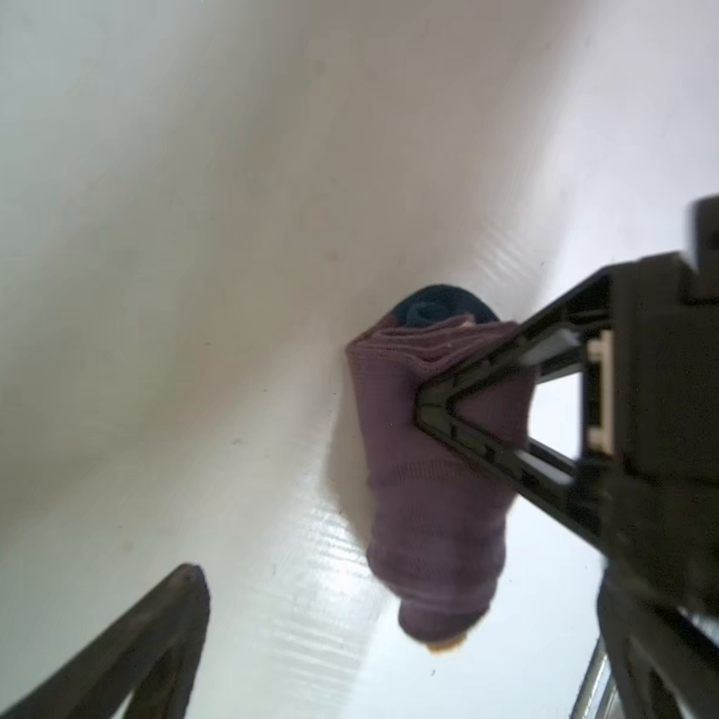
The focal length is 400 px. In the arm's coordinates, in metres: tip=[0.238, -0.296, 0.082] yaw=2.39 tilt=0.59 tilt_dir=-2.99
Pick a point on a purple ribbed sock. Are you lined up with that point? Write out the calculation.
Purple ribbed sock: at (435, 555)
Going straight down, the gripper lands at: (331, 493)
Offset right in the image: about 0.023 m
Offset up in the image: about -0.009 m
Image right, in the arm's axes = (cos(yaw), sin(yaw)) = (cos(2.39), sin(2.39)) = (-0.731, 0.683)
Image up, in the arm's axes = (-sin(yaw), cos(yaw)) = (-0.683, -0.731)
Move = offset right * image right + offset up * image up = 0.023 * (-0.731, 0.683) + (-0.009) * (-0.683, -0.731) = (-0.011, 0.022) m
Target = tip + move = (0.238, -0.296) + (-0.011, 0.022) = (0.227, -0.274) m
Length of the move = sqrt((-0.011)^2 + 0.022^2) = 0.025 m
Lined up (within 0.02 m)? 0.025 >= 0.02, so no
